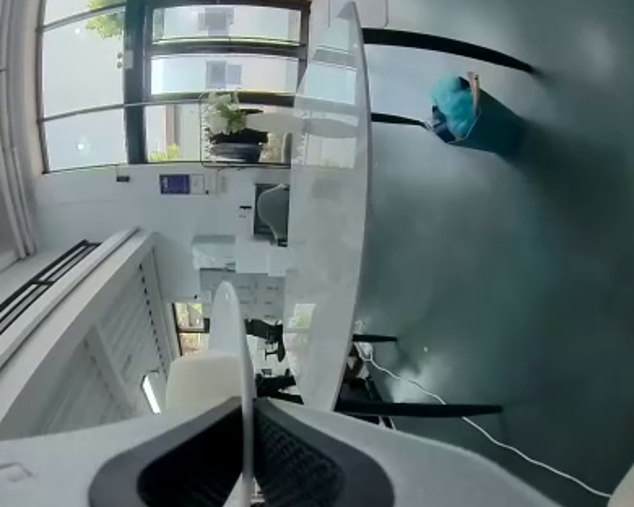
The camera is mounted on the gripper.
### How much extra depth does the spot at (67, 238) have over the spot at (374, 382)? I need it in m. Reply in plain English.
It's 1.21 m deeper.

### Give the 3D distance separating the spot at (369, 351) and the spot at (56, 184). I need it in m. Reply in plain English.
~4.89 m

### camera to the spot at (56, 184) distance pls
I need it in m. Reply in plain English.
Roughly 2.51 m.

